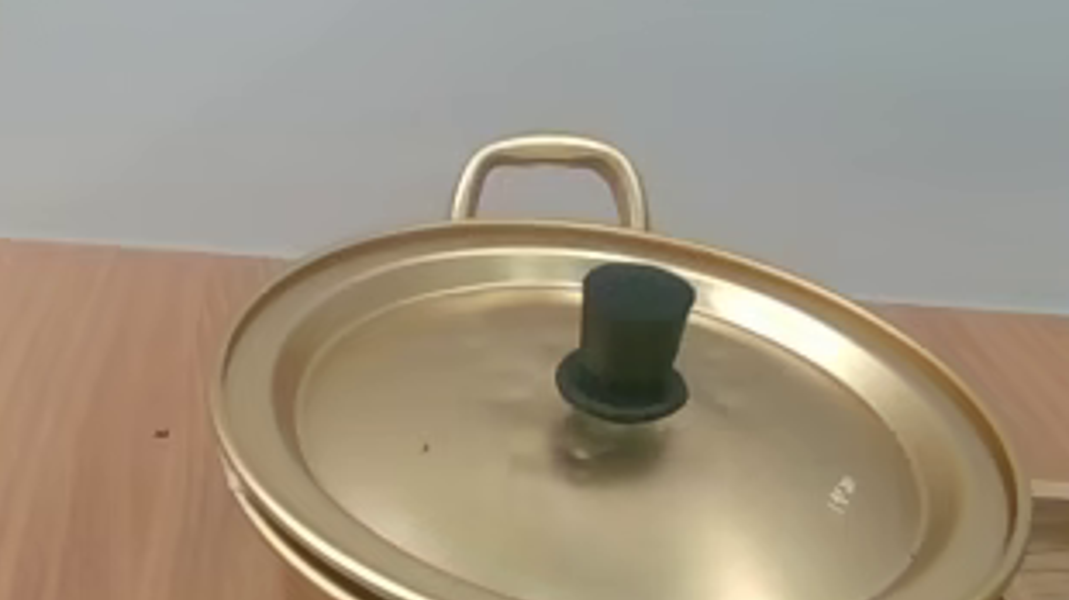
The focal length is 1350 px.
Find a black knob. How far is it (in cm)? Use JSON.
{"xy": [629, 339], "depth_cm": 27.1}
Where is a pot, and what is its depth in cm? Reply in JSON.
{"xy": [622, 536], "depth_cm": 25.4}
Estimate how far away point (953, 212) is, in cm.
48.5
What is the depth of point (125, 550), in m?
0.348
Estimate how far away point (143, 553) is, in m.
0.347
